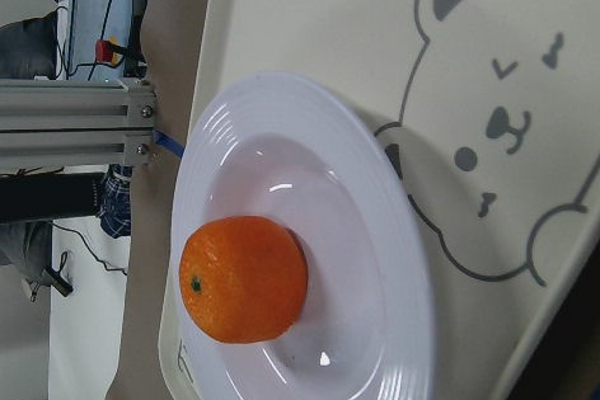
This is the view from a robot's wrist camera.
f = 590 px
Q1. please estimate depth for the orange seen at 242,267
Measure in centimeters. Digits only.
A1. 30

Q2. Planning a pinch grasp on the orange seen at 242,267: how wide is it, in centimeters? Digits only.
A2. 7

